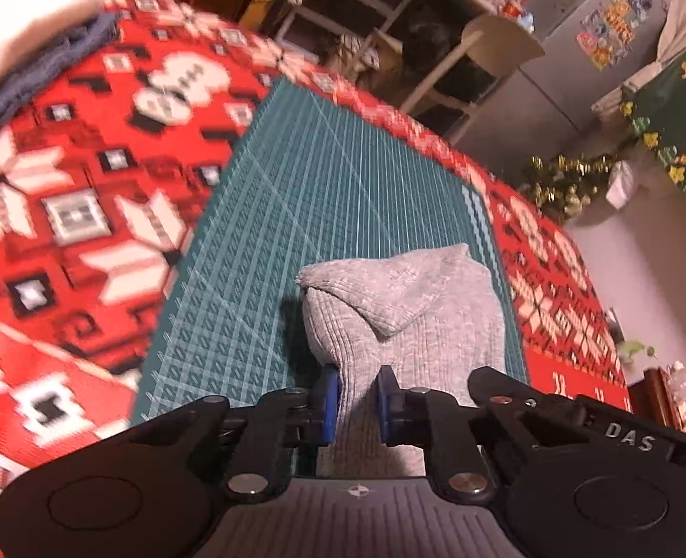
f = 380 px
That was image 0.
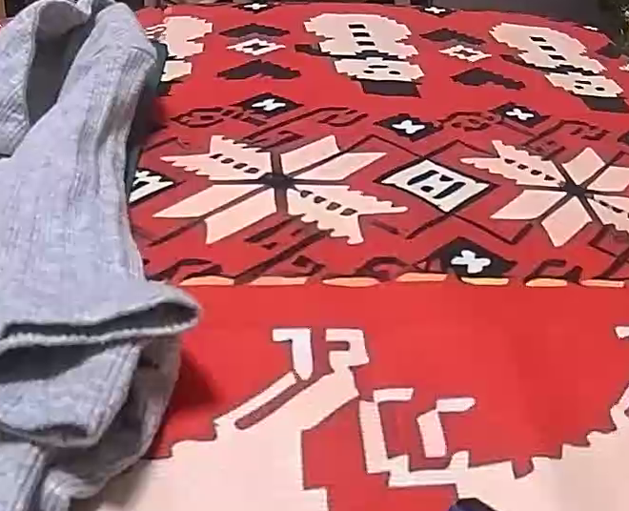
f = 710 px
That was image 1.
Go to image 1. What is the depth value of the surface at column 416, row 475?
about 0.169 metres

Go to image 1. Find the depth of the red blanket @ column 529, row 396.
about 0.194 metres

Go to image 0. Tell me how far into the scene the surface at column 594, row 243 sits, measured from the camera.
about 1.321 metres

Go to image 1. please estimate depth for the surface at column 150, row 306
about 0.162 metres

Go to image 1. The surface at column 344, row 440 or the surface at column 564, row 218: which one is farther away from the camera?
the surface at column 564, row 218

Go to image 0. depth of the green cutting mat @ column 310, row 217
about 0.265 metres

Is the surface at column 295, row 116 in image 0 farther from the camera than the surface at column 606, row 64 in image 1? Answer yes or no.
no

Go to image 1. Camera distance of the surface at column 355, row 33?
about 0.438 metres

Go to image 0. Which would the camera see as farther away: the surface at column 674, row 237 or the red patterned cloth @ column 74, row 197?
the surface at column 674, row 237

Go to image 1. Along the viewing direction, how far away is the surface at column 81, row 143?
about 0.249 metres

